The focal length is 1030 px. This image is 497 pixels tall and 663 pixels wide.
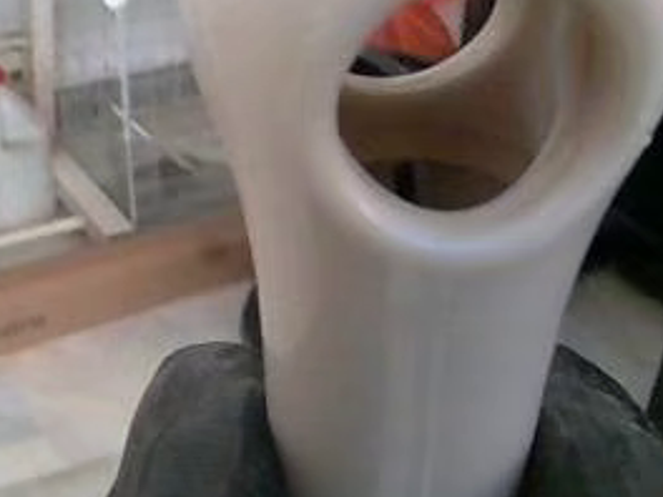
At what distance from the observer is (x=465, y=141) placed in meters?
0.076

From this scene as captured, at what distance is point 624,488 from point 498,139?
26 millimetres

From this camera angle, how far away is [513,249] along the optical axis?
0.064 m

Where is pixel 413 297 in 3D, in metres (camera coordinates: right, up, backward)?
(0.005, -0.003, -0.065)

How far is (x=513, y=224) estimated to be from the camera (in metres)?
0.064

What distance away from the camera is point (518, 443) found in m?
0.076

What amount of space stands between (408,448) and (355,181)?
2.1 centimetres

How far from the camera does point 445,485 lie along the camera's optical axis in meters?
0.074

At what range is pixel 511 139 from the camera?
0.074 metres

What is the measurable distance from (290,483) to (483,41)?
0.036 m

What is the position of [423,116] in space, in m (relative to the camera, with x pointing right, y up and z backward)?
(0.007, 0.010, -0.076)

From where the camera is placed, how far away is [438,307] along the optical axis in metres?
0.065

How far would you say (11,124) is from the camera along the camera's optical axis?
149.0 cm

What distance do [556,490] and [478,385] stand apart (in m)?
0.012

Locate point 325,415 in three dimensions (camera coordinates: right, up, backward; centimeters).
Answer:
(0.0, -1.2, -7.3)

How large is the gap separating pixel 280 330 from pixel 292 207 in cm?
1.2

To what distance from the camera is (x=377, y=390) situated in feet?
0.227
